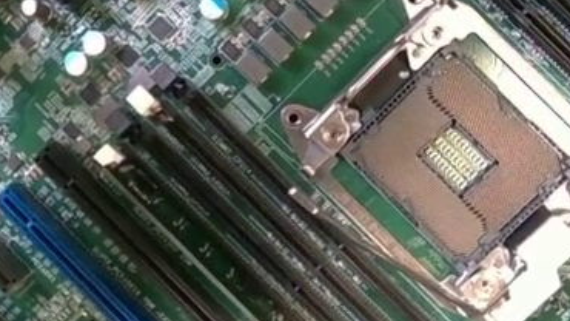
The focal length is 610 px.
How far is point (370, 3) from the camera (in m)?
0.202
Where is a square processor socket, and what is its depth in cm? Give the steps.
Pixel: (449, 150)
Edge pixels: (395, 94), (523, 221)
Span in pixels = sqrt((523 - 395)^2 + (221 - 94)^2) = 180 px
Actual span: about 5.9 cm
Distance from the camera = focal length * actual span / span in pixels = 610 * 5.9 / 180 = 20.0 cm
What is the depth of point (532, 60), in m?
0.199
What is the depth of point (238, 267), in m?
0.204
